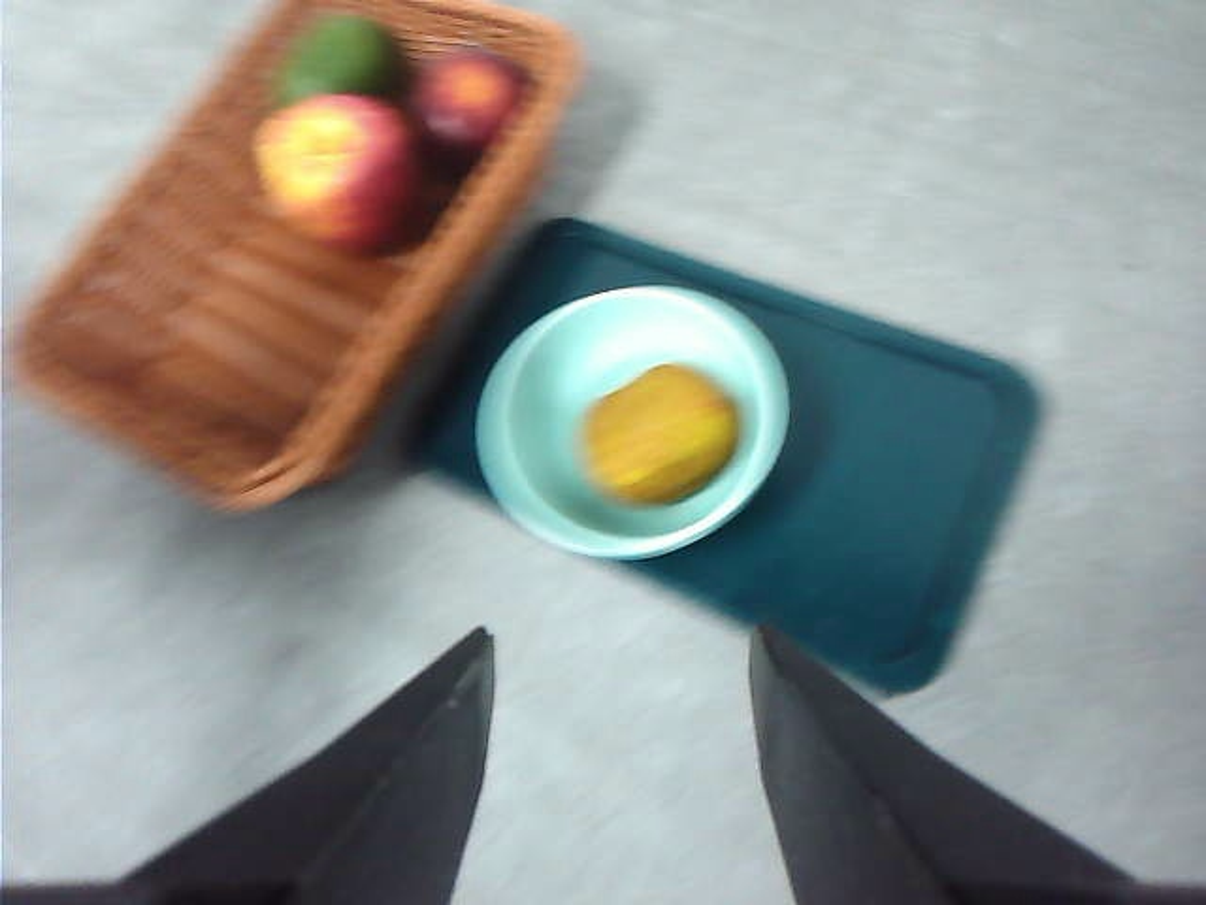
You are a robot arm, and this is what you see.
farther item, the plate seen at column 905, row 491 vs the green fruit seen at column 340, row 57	the green fruit
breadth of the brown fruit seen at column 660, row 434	6.8 centimeters
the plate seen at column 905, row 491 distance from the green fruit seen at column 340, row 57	35.5 centimeters
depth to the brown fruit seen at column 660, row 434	35.2 centimeters
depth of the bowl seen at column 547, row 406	38.4 centimeters
